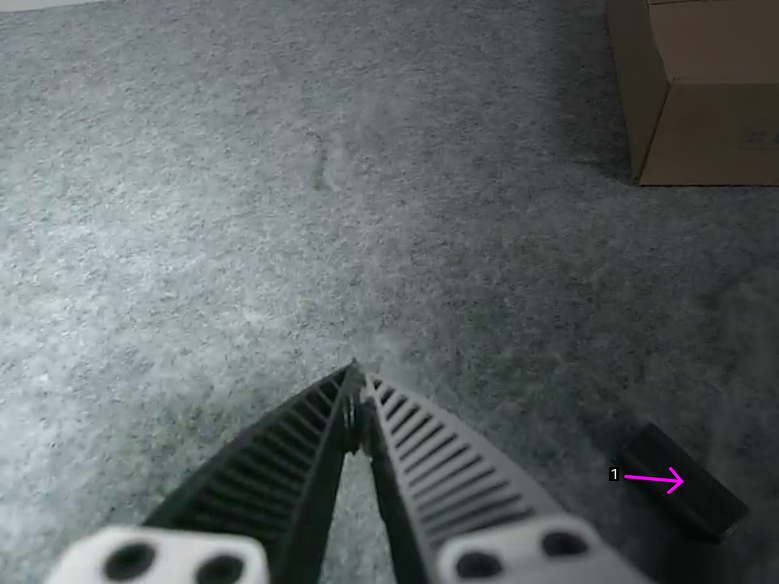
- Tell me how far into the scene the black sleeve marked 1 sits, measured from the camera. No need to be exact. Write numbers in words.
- six inches
